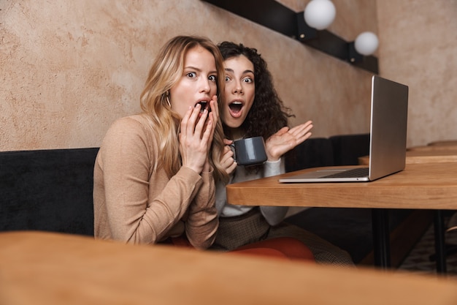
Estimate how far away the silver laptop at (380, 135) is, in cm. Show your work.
Endpoints: (393, 80), (299, 182)
Physical span ≈ 37.3 cm
Span in pixels = √((393 − 299)² + (182 − 80)²) = 139 px
Focal length ≈ 420 px
Distance = focal length × physical span / span in pixels = 420 × 37.3 / 139 = 112.7 cm
